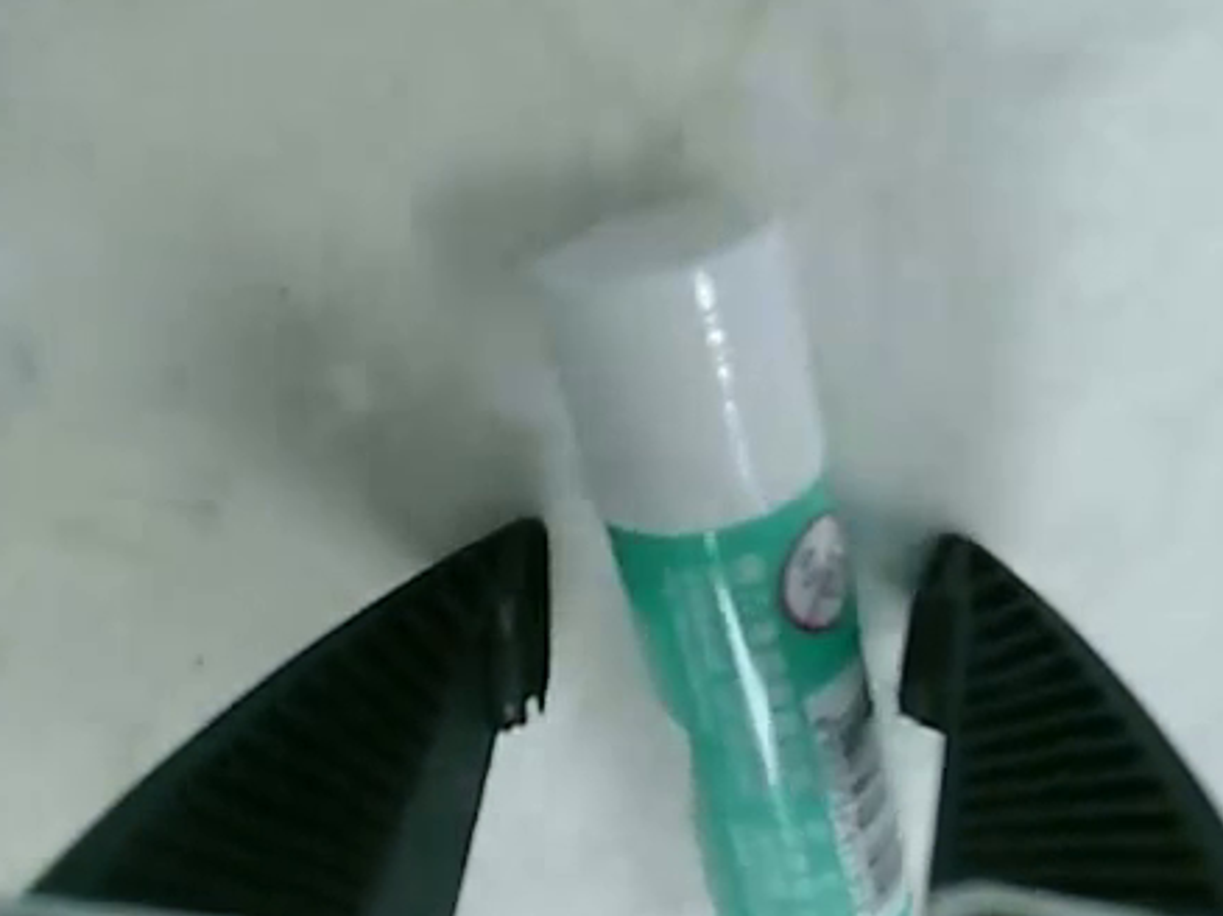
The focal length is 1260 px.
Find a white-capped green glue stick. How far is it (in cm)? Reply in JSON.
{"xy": [707, 453], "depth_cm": 10.5}
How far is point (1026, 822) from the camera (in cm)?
8.9
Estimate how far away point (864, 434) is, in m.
0.13
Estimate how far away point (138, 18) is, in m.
0.11
